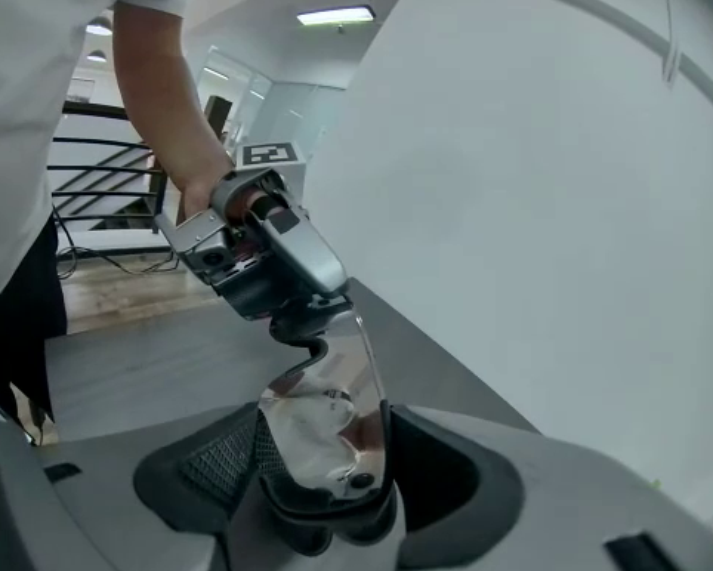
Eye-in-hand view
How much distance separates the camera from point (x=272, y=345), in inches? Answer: Estimated at 14.1 inches.
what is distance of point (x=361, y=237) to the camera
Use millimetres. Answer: Point (x=361, y=237) sits about 802 millimetres away.
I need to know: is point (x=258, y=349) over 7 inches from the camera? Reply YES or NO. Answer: YES
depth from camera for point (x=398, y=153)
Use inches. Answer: 27.6 inches from the camera.
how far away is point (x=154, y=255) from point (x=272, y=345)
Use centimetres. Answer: They're about 181.2 centimetres apart.
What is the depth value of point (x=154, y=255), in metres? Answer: Roughly 1.362 metres.
